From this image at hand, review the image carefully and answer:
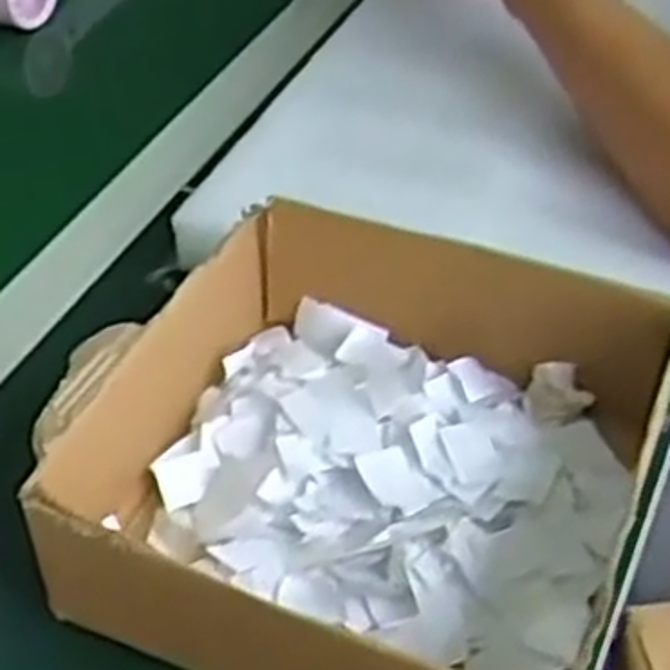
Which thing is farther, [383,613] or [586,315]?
[586,315]

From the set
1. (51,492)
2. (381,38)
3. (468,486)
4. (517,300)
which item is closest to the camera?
(51,492)

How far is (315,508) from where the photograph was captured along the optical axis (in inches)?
18.50

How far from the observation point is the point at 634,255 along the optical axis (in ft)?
1.971

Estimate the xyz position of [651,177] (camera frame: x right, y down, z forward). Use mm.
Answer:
(160, -80, 606)

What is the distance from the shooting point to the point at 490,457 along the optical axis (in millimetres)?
493

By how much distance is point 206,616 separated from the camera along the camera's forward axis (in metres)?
0.406

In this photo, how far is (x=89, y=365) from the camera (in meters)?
0.458

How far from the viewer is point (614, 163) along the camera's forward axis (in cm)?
63.0

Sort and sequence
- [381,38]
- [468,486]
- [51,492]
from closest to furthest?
1. [51,492]
2. [468,486]
3. [381,38]

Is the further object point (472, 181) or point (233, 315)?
point (472, 181)

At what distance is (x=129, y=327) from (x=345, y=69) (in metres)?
0.266

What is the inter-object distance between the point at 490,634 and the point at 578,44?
330mm

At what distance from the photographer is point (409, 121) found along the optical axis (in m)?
0.673

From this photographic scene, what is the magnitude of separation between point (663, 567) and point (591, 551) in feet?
1.164

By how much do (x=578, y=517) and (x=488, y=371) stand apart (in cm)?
9.2

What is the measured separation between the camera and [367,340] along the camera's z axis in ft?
1.804

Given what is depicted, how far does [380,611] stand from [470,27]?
359 mm

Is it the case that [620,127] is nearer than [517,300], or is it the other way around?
[517,300]

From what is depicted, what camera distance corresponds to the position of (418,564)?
45.9 centimetres

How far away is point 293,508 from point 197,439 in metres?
0.061

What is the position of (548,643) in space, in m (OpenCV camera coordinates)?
(0.078, 0.114, 0.440)

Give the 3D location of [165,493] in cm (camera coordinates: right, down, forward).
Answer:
(-7.2, 6.7, 49.7)
